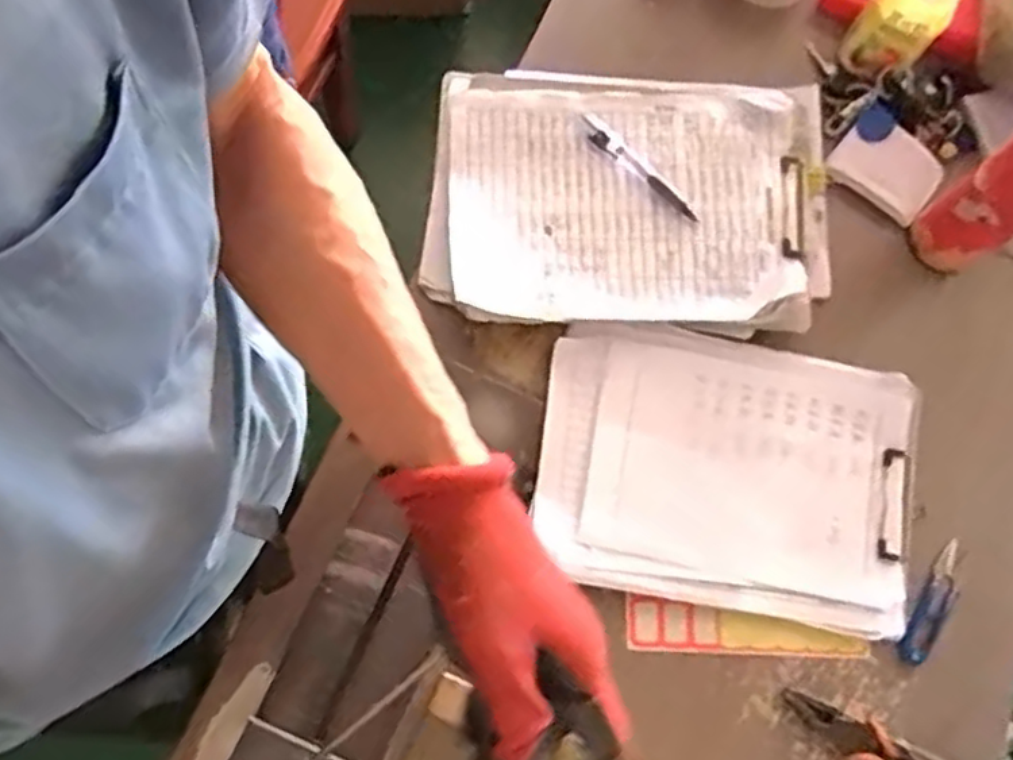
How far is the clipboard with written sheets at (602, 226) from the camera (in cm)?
74.9
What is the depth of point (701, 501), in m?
0.703
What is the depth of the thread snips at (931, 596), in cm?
70.5
